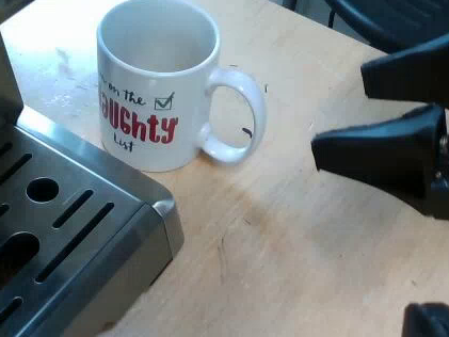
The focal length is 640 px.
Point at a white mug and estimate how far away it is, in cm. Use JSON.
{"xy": [147, 103], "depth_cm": 41.3}
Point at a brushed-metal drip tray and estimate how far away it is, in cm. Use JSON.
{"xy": [17, 238], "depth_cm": 36.2}
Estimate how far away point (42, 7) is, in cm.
57.4
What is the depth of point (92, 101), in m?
0.510
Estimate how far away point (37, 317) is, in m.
0.332
